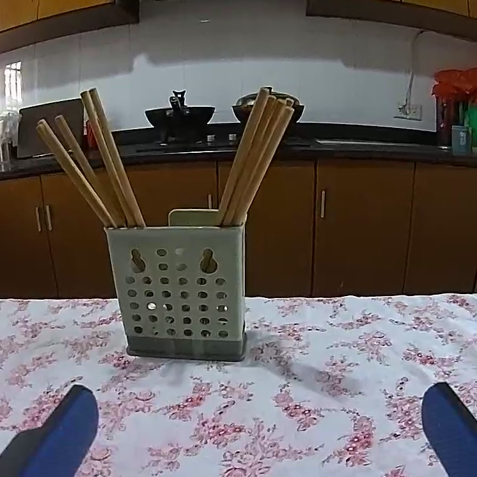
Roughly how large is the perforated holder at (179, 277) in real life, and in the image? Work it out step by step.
True size ≈ 15.4 cm
Edge pixels: (175, 210), (175, 357)
Size in the image = 357 - 210 = 147 px
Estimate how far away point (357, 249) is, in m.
1.60
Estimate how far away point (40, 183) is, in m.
1.43
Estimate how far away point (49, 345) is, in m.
0.41
